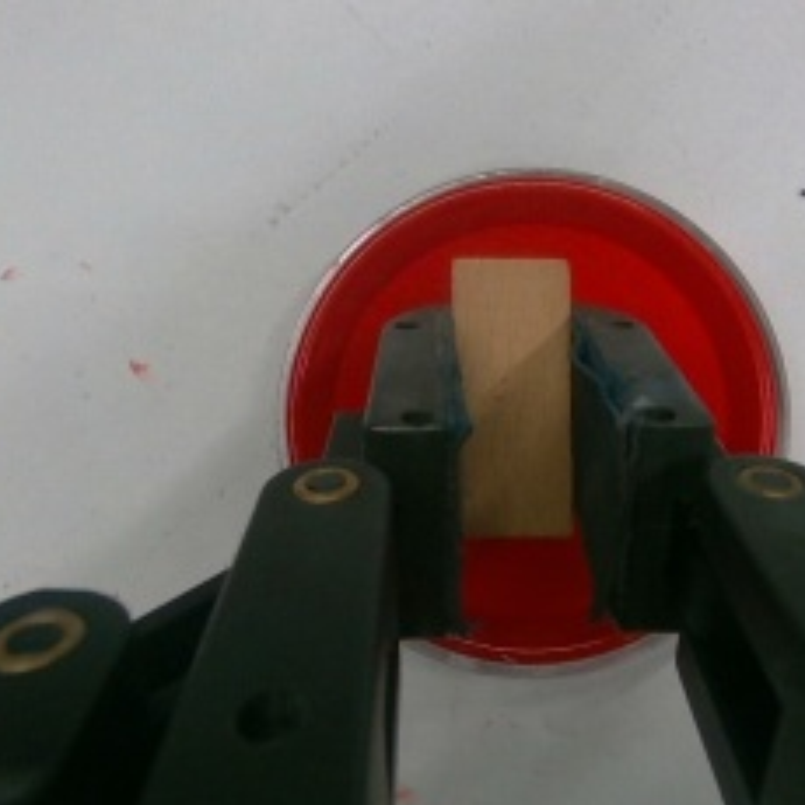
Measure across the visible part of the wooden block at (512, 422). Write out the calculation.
Actual span ≈ 3.4 cm
Edges: (510, 259), (515, 532)
Span in pixels = √((515 − 510)² + (532 − 259)²) = 273 px
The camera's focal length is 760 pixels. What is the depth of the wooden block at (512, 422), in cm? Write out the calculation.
Depth = focal length × actual span / span in pixels = 760 × 3.4 / 273 = 9.5 cm
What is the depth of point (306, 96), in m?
0.141
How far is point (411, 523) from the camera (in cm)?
8.1
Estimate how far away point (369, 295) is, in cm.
12.4
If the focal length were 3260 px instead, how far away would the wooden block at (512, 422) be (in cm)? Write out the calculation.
Depth = focal length × actual span / span in pixels = 3260 × 3.4 / 273 = 40.6 cm
